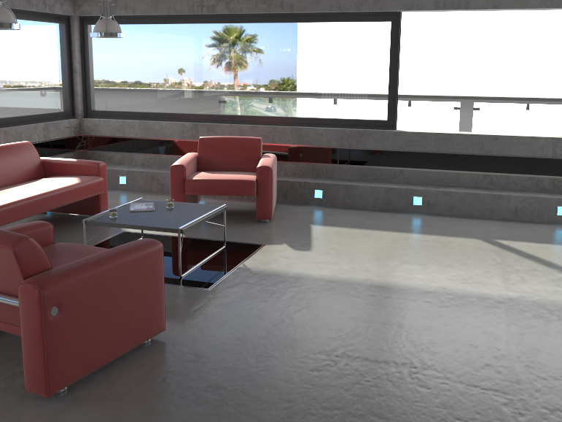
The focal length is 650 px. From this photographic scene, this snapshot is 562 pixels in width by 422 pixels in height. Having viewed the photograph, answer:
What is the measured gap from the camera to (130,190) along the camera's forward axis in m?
9.21

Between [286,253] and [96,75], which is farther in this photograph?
[96,75]

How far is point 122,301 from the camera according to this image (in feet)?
12.8

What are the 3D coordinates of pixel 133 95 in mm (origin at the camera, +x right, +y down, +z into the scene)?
(-2179, -1710, 9511)

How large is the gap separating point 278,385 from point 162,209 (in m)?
2.90

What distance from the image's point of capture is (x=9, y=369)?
388cm

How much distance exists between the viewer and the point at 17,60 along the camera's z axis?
27.9 ft

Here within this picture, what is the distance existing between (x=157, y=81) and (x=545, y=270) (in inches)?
235

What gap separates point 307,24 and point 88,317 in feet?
19.5

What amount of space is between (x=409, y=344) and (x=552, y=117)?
698cm

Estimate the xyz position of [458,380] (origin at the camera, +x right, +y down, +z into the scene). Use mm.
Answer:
(1031, 981, 3801)

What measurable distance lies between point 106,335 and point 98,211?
3927 mm

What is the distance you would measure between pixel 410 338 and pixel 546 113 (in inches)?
271

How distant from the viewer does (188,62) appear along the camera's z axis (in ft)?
30.0

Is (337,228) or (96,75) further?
(96,75)

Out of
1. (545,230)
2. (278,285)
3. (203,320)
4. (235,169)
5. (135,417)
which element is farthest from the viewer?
(235,169)

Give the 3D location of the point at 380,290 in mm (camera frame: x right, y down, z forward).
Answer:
(806, 642, 5279)

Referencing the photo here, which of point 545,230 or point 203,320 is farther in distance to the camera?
point 545,230

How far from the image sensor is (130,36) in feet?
30.6

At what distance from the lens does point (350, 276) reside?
221 inches

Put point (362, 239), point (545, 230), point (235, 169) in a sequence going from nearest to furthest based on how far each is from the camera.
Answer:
point (362, 239), point (545, 230), point (235, 169)

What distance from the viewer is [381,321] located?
183 inches

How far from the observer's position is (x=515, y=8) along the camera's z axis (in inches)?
298
